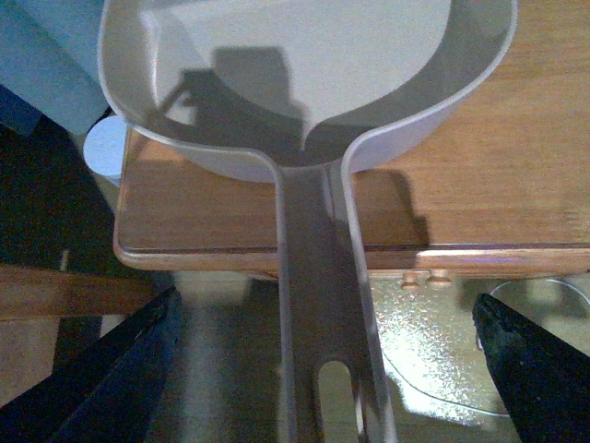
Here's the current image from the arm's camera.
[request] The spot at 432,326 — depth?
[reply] about 65.1 centimetres
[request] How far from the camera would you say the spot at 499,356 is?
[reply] about 9.1 centimetres
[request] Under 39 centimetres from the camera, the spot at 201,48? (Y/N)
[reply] Y
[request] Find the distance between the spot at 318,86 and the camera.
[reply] about 22.6 centimetres
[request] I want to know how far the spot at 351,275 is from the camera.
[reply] about 12.7 centimetres
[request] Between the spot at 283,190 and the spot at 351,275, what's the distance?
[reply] about 4.1 centimetres
